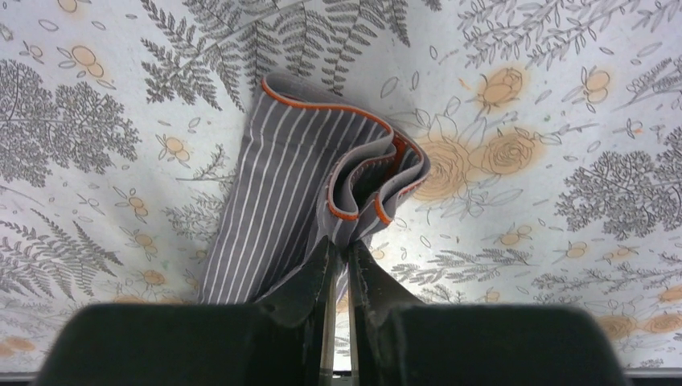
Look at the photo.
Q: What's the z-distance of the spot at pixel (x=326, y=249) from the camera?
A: 12.0 cm
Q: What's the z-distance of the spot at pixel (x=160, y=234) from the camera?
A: 25.2 cm
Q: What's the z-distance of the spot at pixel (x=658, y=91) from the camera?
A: 16.7 cm
